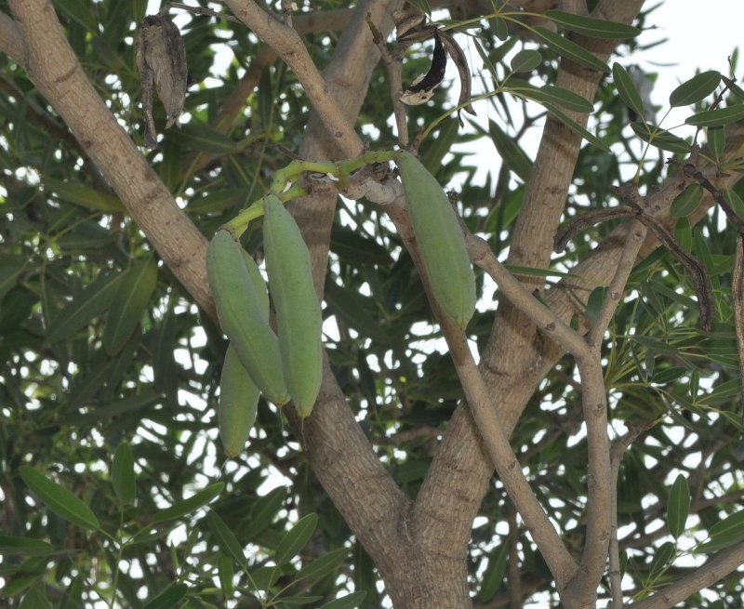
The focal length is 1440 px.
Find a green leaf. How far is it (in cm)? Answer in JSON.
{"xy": [592, 25], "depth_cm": 100.8}
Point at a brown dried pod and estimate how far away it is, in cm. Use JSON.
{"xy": [163, 69], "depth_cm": 85.6}
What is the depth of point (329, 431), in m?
1.160
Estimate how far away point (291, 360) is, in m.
0.709
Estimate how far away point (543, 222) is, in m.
1.171
